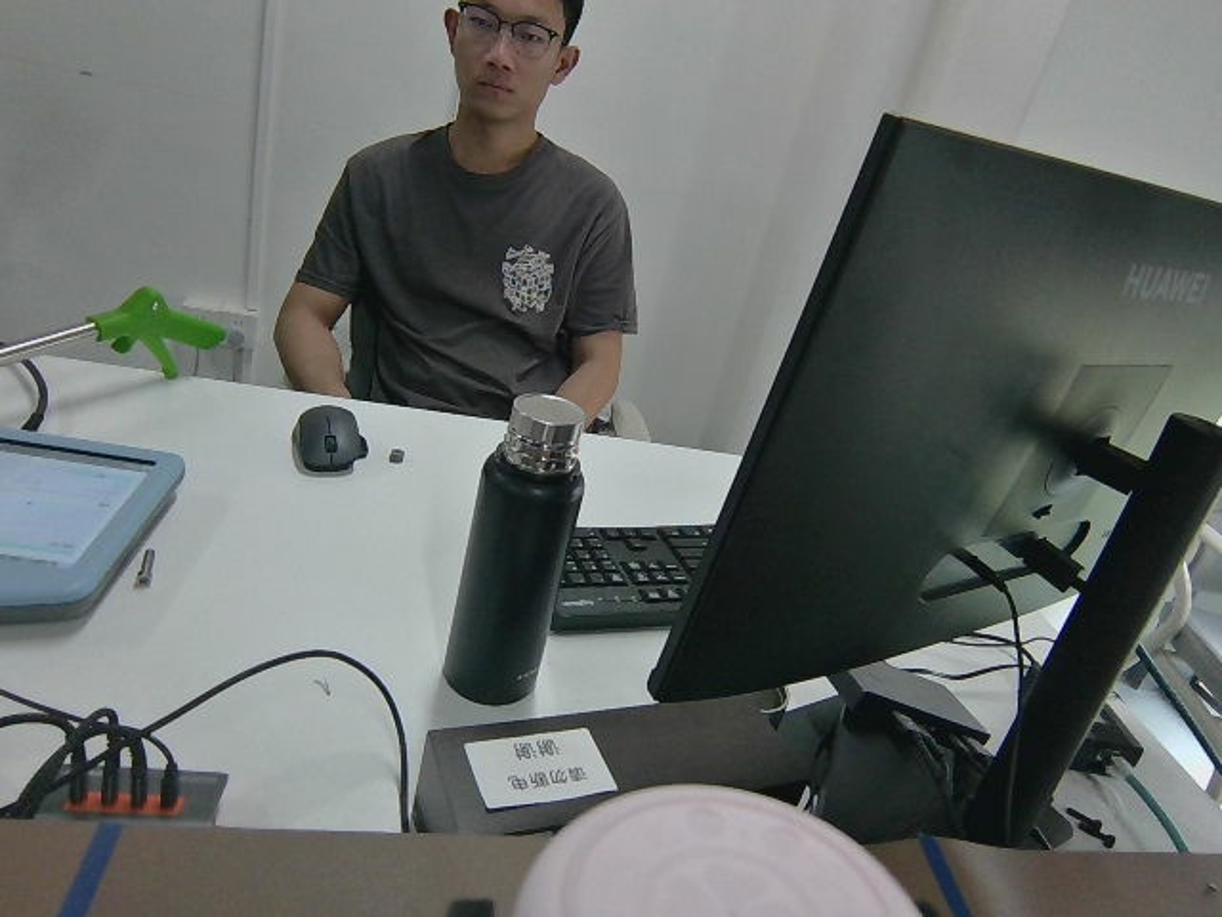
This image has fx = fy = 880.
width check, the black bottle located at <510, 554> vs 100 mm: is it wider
No

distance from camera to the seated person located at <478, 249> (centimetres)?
About 135.1 cm

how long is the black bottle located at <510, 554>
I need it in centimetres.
About 23.0 cm

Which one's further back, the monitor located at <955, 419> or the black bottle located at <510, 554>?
The black bottle

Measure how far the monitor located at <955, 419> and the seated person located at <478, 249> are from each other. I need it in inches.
About 39.9 in

